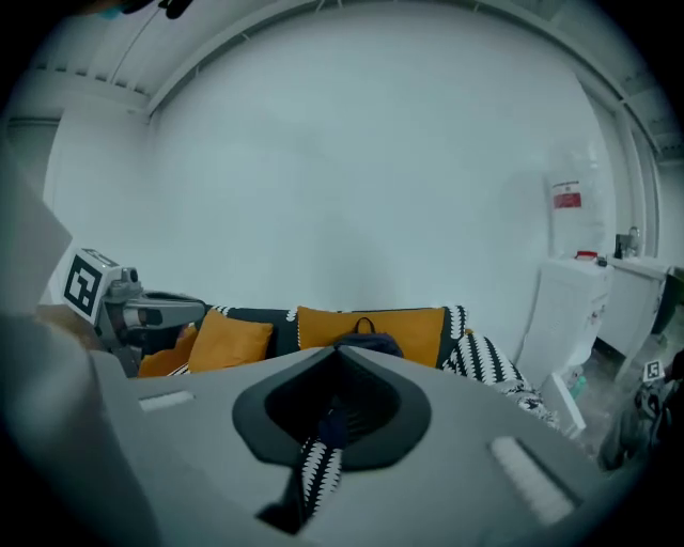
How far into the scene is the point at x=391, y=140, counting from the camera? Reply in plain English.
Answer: Its depth is about 57.0 centimeters.
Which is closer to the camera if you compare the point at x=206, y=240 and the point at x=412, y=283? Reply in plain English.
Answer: The point at x=412, y=283 is closer to the camera.
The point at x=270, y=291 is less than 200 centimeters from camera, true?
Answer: Yes
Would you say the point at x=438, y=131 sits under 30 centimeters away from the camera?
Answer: No
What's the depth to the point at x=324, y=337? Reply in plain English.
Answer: Looks like 59.6 centimeters.
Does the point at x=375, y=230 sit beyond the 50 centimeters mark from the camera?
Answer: Yes
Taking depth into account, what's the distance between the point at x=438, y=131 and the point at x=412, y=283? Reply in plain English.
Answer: 68.6 centimeters or so.
